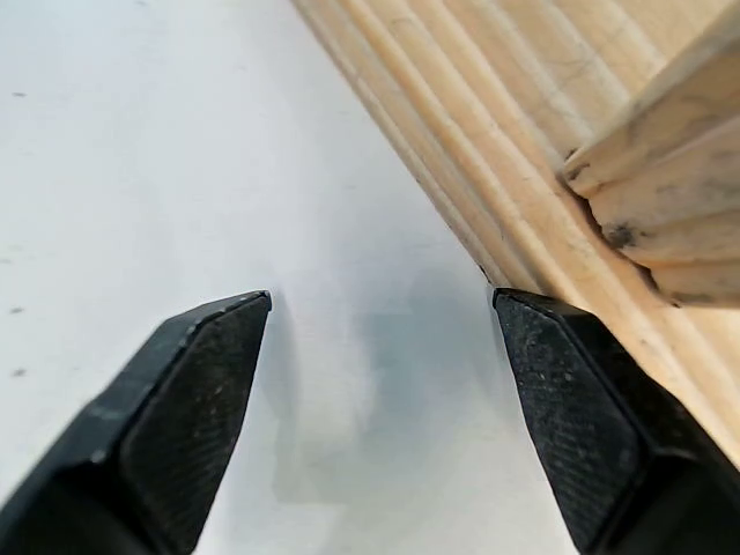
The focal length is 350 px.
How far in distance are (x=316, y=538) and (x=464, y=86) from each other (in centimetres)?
13.0

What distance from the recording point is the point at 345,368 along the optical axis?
4.01 inches

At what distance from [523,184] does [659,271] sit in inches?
1.52

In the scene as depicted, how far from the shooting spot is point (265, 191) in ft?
0.35

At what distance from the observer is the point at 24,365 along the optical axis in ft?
0.32

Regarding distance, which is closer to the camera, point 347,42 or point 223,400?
point 223,400

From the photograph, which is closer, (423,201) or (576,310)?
(576,310)

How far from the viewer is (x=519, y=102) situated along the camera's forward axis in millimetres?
99

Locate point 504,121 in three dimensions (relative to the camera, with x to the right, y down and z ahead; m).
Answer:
(0.036, -0.047, 0.098)

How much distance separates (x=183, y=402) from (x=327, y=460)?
49mm

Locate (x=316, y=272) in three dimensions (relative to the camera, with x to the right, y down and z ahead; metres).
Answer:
(-0.018, -0.005, 0.107)

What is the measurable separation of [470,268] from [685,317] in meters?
0.05

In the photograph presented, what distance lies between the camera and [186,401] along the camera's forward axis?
0.201 feet

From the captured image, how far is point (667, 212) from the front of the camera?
0.07 m

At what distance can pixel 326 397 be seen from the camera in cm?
10.0

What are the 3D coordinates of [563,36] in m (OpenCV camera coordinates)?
(0.055, -0.074, 0.102)

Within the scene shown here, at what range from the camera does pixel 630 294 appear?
3.41 inches

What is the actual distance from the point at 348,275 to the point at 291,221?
0.02 meters

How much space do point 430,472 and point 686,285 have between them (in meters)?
0.08

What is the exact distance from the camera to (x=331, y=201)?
4.35 inches

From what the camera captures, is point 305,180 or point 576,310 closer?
point 576,310
